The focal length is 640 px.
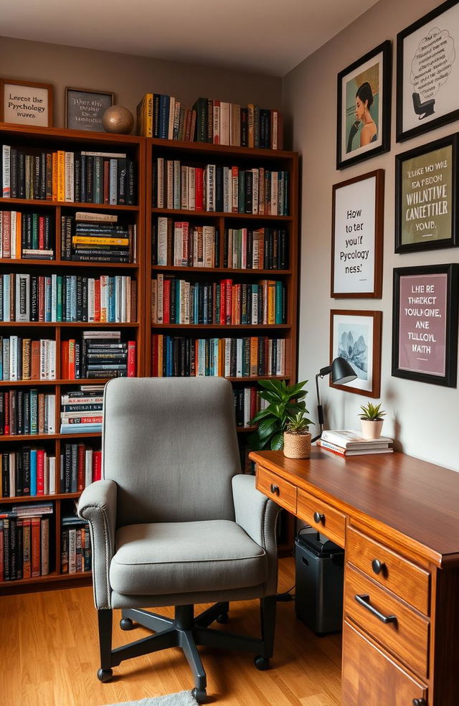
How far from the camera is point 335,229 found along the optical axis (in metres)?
3.03

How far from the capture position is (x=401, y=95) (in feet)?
8.21

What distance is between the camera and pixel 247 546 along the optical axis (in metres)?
2.29

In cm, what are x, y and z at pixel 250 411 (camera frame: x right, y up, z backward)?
(11, -31, -339)

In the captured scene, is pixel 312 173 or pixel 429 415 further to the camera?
pixel 312 173

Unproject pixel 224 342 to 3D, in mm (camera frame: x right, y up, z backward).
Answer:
(-28, 54, -3318)

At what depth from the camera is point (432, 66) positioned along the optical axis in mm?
2320

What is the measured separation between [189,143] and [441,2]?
4.23 ft

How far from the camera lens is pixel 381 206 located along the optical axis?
2658 millimetres

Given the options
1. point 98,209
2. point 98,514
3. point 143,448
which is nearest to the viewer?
point 98,514

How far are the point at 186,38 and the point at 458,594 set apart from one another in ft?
8.95

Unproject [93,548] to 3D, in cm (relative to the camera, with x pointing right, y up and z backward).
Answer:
(-48, -69, -229)

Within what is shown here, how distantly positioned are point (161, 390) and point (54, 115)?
155cm

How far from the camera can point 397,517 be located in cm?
166

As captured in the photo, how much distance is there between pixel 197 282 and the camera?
3.49 meters

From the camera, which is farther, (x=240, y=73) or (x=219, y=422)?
(x=240, y=73)

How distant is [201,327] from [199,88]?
1.29m

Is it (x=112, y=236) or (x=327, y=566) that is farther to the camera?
(x=112, y=236)

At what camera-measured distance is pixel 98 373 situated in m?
3.11

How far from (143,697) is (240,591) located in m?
0.49

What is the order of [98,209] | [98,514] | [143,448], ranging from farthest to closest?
[98,209]
[143,448]
[98,514]

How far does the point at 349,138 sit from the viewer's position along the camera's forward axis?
9.48 ft

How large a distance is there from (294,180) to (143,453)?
5.43 ft
